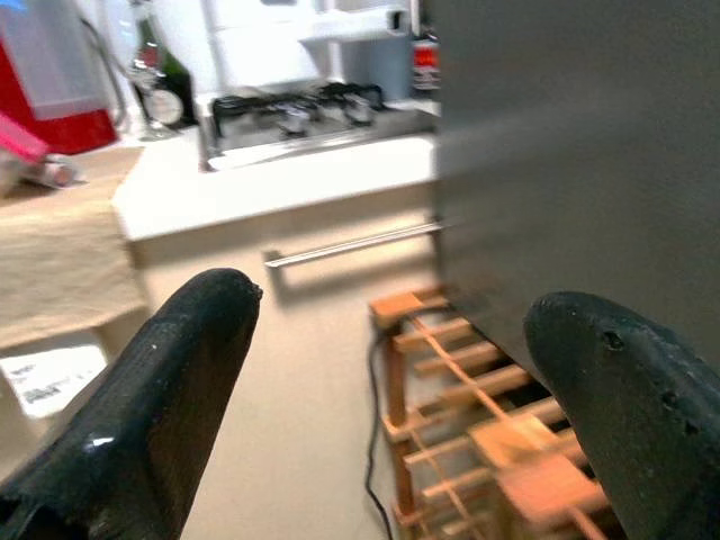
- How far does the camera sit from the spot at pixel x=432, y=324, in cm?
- 49.8 cm.
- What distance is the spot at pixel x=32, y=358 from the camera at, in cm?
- 38.4 cm.
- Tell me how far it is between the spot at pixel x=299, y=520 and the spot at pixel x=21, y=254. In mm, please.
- 483 mm.
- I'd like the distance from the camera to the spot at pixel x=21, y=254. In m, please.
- 0.361 m.
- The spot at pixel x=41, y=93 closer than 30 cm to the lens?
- No.
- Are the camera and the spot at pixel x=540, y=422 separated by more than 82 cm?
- No.
